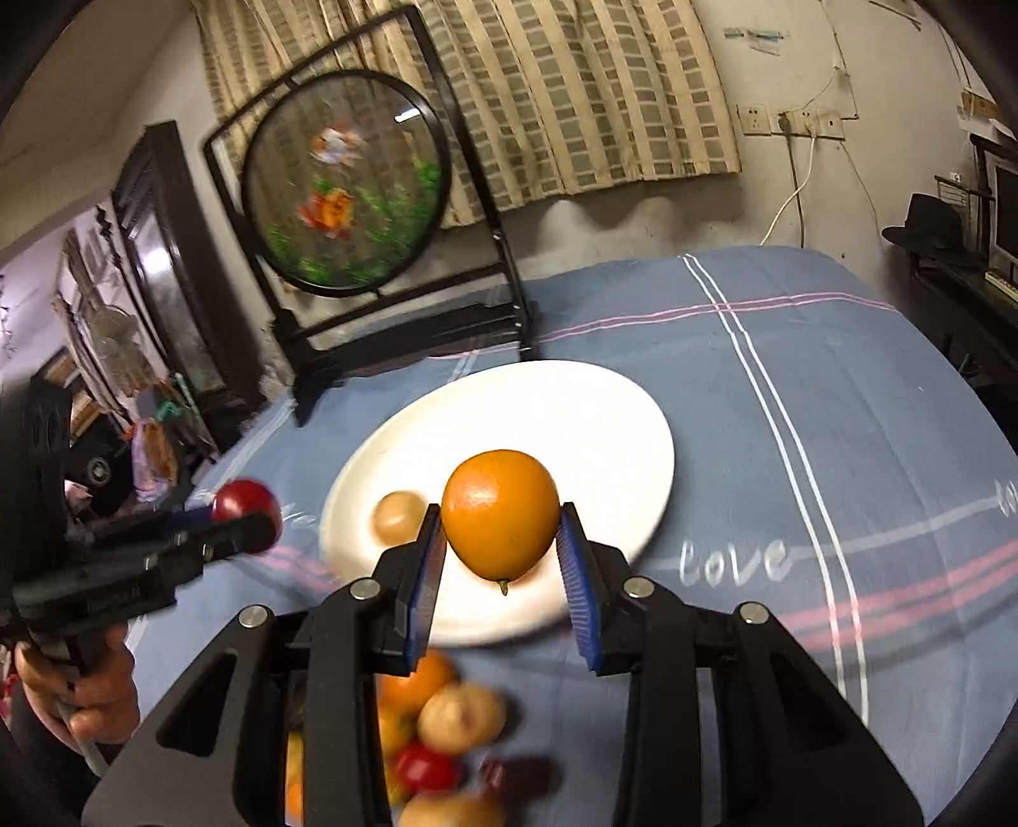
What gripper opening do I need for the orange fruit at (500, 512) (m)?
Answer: It's about 0.036 meters across.
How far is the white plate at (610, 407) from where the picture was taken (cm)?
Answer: Roughly 28.9 centimeters from the viewpoint.
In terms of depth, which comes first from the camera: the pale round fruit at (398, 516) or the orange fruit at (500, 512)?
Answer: The orange fruit.
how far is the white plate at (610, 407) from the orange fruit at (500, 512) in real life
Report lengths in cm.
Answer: It's about 20.6 centimeters.
